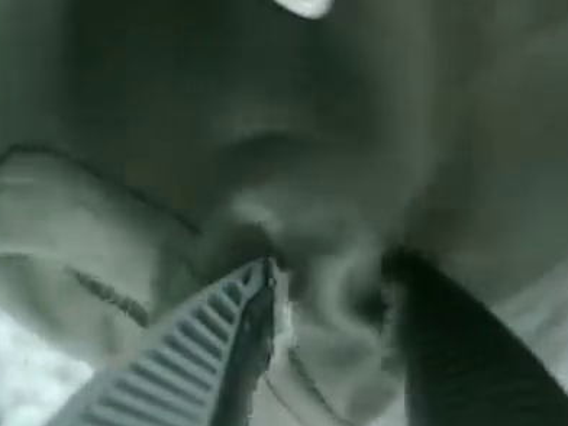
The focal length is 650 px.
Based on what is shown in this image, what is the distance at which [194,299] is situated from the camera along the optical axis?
11.4 cm

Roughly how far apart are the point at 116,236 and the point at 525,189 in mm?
75

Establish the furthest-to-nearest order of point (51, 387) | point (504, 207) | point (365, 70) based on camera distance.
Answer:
point (51, 387) → point (504, 207) → point (365, 70)

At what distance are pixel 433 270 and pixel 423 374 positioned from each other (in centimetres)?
3.1

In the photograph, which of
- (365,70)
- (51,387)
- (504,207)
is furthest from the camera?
(51,387)

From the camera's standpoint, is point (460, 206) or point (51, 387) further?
point (51, 387)

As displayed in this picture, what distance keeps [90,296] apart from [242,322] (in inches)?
1.34

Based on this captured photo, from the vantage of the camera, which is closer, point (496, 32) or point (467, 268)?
point (496, 32)

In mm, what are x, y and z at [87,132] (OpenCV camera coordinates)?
(-32, -13, 108)

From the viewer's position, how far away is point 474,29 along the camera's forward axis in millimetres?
105

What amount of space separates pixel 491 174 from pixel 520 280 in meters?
0.029

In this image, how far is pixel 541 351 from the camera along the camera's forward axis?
0.156 m

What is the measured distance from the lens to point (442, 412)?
0.087 metres

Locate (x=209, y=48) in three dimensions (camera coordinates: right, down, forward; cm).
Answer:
(-1.2, -2.6, 10.1)

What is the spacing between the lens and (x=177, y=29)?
0.099 m

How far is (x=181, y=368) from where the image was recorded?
9.8 centimetres

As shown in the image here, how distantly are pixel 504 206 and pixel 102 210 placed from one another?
0.074m

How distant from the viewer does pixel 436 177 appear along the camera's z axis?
11.9 centimetres

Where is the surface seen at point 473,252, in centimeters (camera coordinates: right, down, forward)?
(3.7, 0.8, 12.8)

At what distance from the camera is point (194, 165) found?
0.113m

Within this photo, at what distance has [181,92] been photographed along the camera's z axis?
10.5cm
